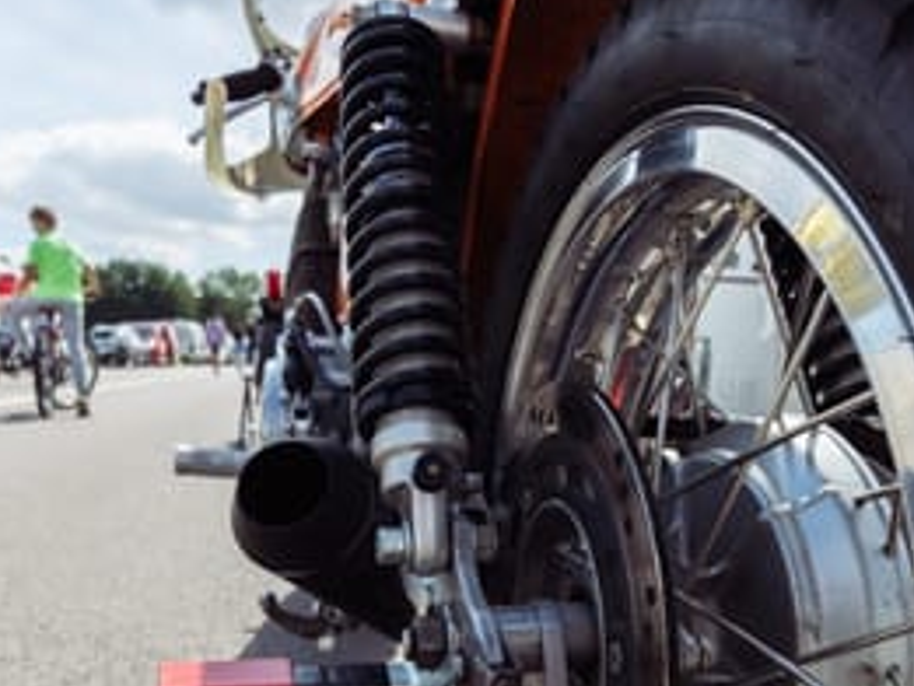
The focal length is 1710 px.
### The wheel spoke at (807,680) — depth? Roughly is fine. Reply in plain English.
The camera depth at the wheel spoke at (807,680) is 771 millimeters.

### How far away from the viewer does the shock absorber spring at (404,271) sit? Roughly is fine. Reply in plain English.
Measured from the camera, the shock absorber spring at (404,271) is 915 millimeters away.

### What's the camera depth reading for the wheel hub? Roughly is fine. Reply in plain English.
Looking through the camera, the wheel hub is about 783 millimeters away.

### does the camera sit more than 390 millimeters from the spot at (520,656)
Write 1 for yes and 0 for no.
1

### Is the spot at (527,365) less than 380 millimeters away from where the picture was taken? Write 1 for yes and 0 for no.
0

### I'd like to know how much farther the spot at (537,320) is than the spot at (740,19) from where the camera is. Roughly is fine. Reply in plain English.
With the spot at (740,19) set to zero depth, the spot at (537,320) sits at 226 millimeters.

